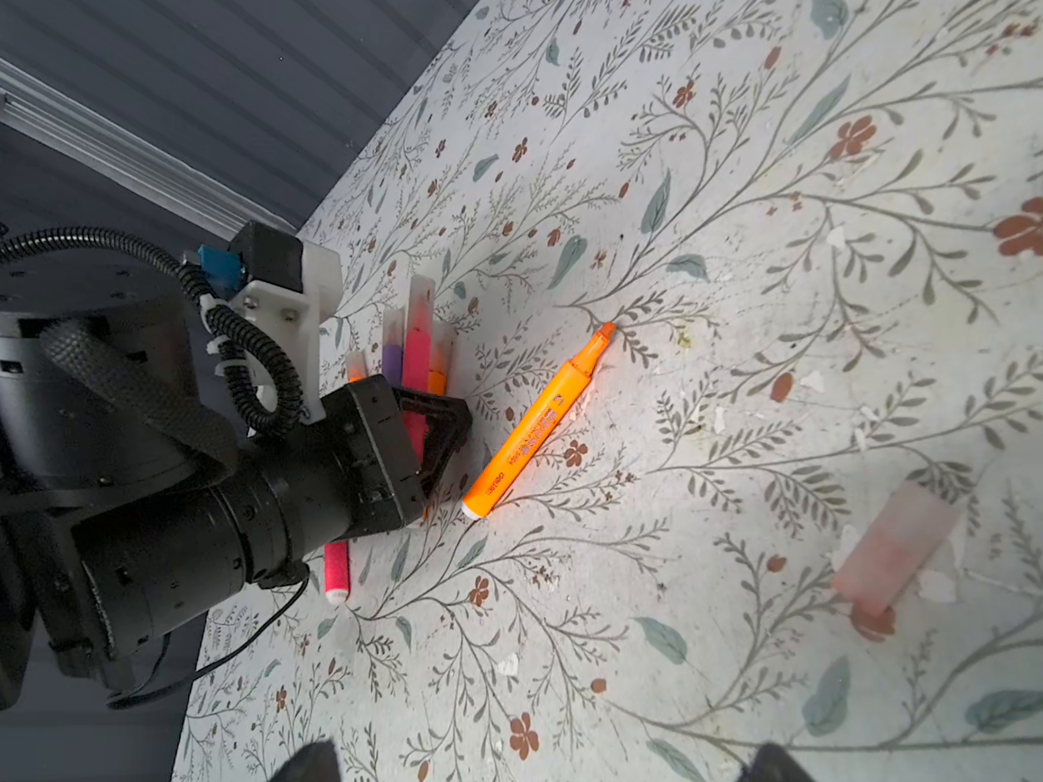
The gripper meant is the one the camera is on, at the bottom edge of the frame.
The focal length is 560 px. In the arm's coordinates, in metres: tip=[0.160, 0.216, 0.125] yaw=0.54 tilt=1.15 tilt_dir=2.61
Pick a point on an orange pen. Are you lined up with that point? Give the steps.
Orange pen: at (573, 377)
Going straight down, the gripper lands at: (817, 764)
Offset right in the image: about -0.076 m
Offset up in the image: about 0.159 m
Image right, in the arm's axes = (cos(yaw), sin(yaw)) = (cos(0.54), sin(0.54)) = (0.858, 0.514)
Image up, in the arm's axes = (-sin(yaw), cos(yaw)) = (-0.514, 0.858)
Move = offset right * image right + offset up * image up = -0.076 * (0.858, 0.514) + 0.159 * (-0.514, 0.858) = (-0.147, 0.097) m
New position = tip + move = (0.160, 0.216) + (-0.147, 0.097) = (0.013, 0.313) m
Distance to move = sqrt((-0.147)^2 + 0.097^2) = 0.176 m
Lined up (within 0.02 m)? 0.176 >= 0.02, so no
